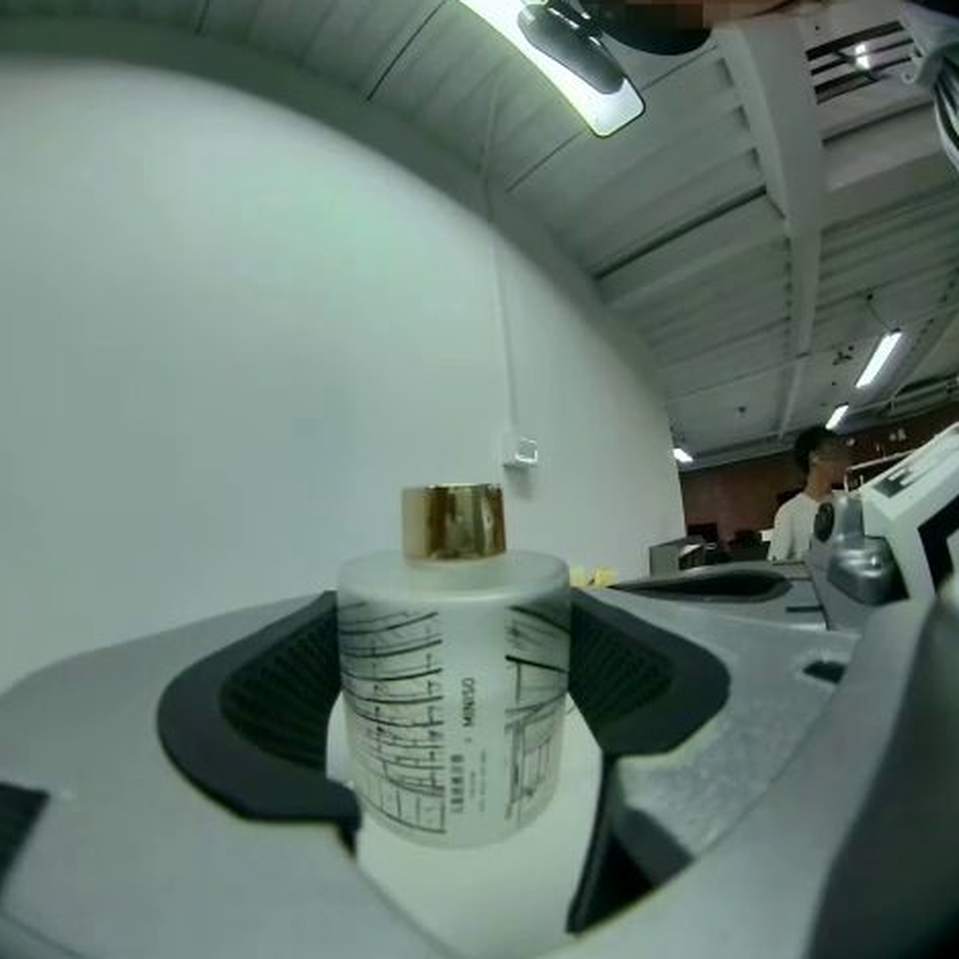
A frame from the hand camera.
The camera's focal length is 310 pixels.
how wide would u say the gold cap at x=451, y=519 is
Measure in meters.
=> About 0.027m.
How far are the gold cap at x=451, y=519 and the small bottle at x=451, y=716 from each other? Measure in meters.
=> Roughly 0.048m in a straight line.
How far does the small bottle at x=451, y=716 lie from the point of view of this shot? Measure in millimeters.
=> Its depth is about 59mm.
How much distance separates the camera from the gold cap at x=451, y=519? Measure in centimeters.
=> The depth is 7.7cm.
